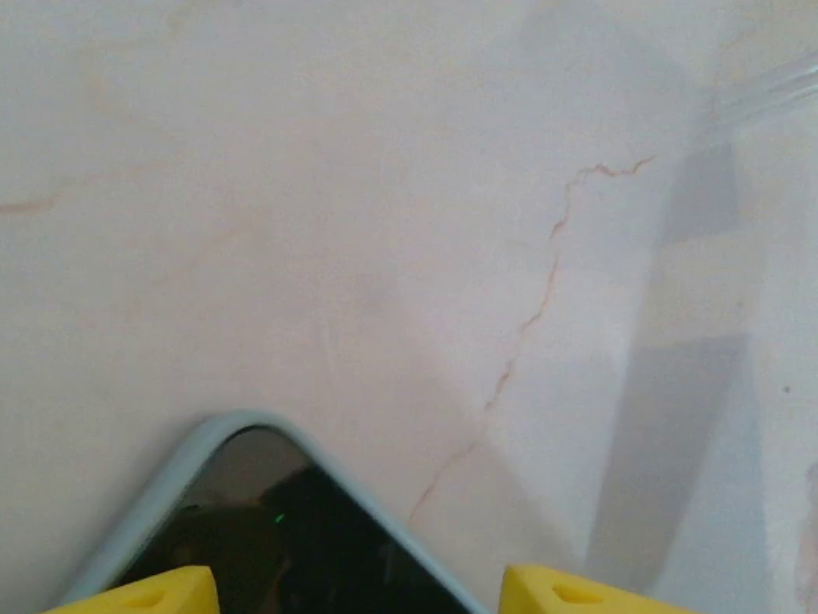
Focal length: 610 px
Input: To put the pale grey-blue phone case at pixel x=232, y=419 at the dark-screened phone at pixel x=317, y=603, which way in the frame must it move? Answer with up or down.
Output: Down.
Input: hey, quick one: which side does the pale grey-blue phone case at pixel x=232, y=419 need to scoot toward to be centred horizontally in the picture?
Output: Right.
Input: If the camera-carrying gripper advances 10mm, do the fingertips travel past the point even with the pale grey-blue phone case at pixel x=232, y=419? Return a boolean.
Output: False
